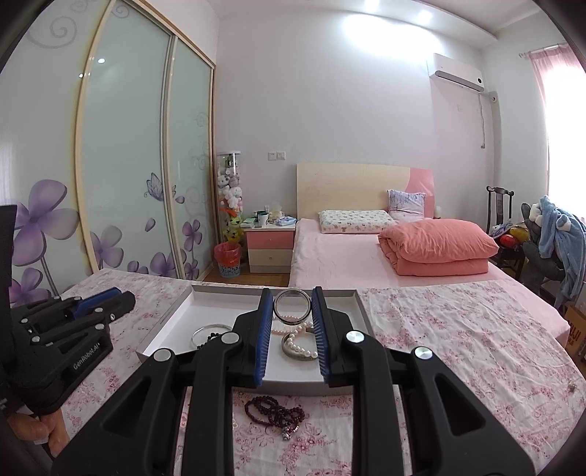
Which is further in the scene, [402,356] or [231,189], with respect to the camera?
[231,189]

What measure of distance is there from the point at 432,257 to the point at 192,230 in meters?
1.83

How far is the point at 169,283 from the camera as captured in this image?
48.9 cm

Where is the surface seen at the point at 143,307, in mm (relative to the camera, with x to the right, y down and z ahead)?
(-312, 146, 381)

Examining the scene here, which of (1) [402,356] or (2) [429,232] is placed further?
(2) [429,232]

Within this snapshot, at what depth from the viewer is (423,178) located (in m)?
2.06

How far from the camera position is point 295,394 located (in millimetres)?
219

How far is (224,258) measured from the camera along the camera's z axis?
2.02 metres

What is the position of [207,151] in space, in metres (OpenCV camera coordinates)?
(-0.868, -0.885, 2.077)

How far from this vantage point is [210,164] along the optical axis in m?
2.18

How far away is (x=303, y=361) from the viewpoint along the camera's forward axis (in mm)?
280

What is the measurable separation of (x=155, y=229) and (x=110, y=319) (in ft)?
4.89

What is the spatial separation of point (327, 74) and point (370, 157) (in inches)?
39.51

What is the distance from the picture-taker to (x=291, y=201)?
2.31 metres

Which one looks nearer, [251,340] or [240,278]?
[251,340]

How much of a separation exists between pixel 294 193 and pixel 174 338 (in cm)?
208.3

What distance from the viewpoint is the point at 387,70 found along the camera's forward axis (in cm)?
180.6
